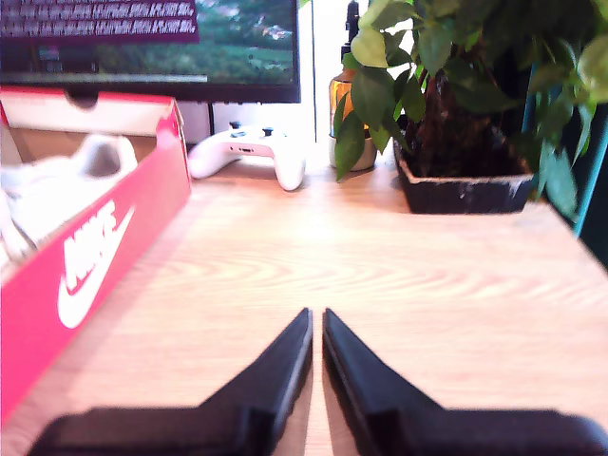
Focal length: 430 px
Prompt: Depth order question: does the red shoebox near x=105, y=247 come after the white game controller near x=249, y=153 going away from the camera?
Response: nope

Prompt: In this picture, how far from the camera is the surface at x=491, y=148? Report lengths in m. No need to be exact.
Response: roughly 0.50m

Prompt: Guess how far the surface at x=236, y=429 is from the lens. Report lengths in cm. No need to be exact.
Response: roughly 5cm

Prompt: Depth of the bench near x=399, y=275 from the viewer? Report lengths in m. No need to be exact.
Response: roughly 0.37m

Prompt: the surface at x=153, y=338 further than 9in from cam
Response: yep

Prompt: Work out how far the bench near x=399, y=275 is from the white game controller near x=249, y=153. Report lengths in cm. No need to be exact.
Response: roughly 26cm

